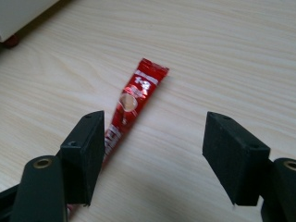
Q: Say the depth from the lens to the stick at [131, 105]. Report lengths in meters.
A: Close to 0.155 m.
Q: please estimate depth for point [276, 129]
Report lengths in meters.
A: The camera is 0.168 m from point [276, 129].
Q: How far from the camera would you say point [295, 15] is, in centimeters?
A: Approximately 26.3 cm.
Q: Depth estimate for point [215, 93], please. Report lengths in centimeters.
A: About 18.5 cm from the camera.
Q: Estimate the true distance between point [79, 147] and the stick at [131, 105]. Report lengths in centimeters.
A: Roughly 9.0 cm in a straight line.
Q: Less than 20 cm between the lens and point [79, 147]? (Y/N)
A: Y
